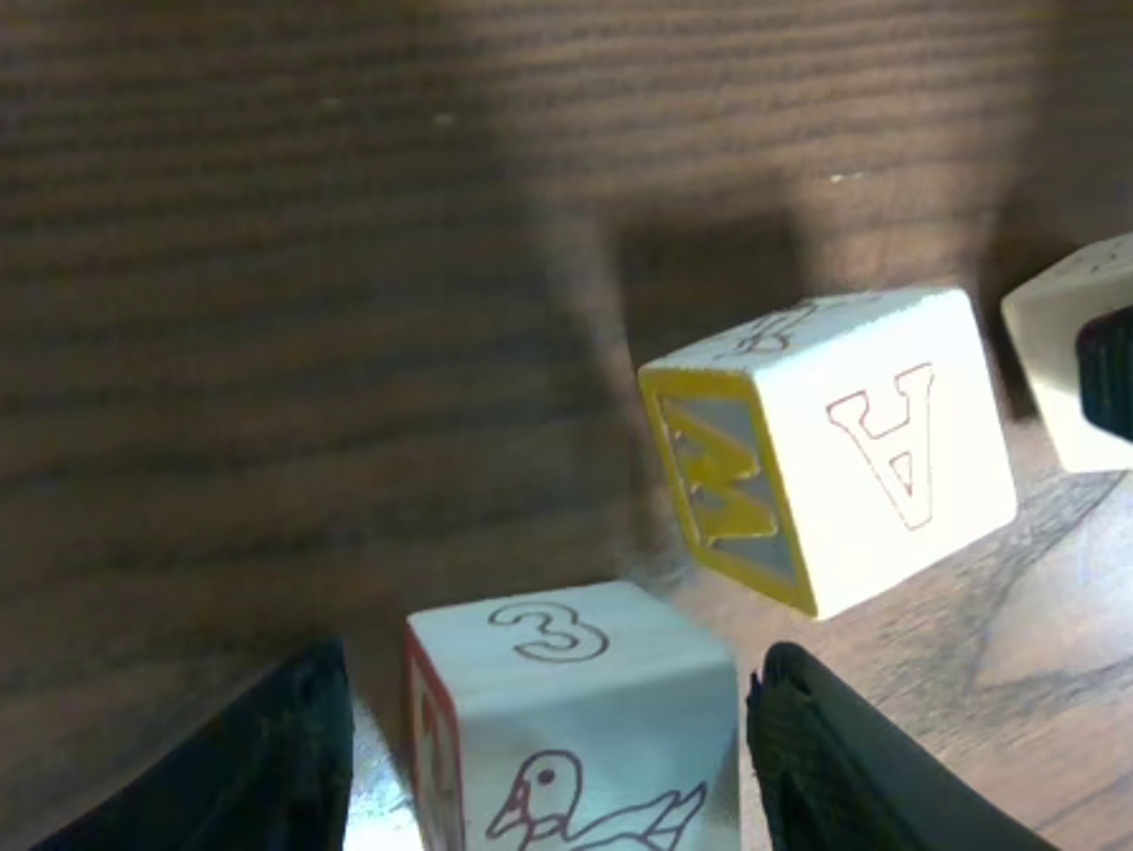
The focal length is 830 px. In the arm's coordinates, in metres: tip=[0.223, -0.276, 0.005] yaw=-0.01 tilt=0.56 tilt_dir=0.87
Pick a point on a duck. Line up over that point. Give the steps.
Duck: pixel (542, 778)
Where the gripper would land: (546, 687)
Offset right in the image ≈ -0.007 m
Offset up in the image ≈ -0.002 m
Image right, in the arm's axes = (cos(yaw), sin(yaw)) = (cos(-0.01), sin(-0.01)) = (1.000, -0.010)
Image up, in the arm's axes = (-sin(yaw), cos(yaw)) = (0.010, 1.000)
Move = offset right × image right + offset up × image up = -0.007 × (1.000, -0.010) + (-0.002) × (0.010, 1.000) = (-0.007, -0.002) m
Target = tip + move = (0.223, -0.276) + (-0.007, -0.002) = (0.216, -0.278) m
Distance to move = √((-0.007)² + (-0.002)²) = 0.007 m
Lined up before the move (within 0.02 m)? 0.007 < 0.02, so yes
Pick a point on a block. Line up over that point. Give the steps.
Block: pixel (819, 410)
Where the gripper would land: (546, 687)
Offset right in the image ≈ 0.026 m
Offset up in the image ≈ 0.032 m
Image right, in the arm's axes = (cos(yaw), sin(yaw)) = (cos(-0.01), sin(-0.01)) = (1.000, -0.010)
Image up, in the arm's axes = (-sin(yaw), cos(yaw)) = (0.010, 1.000)
Move = offset right × image right + offset up × image up = 0.026 × (1.000, -0.010) + 0.032 × (0.010, 1.000) = (0.026, 0.032) m
Target = tip + move = (0.223, -0.276) + (0.026, 0.032) = (0.249, -0.244) m
Distance to move = √(0.026² + 0.032²) = 0.041 m
Lined up before the move (within 0.02 m)? 0.041 ≥ 0.02, so no
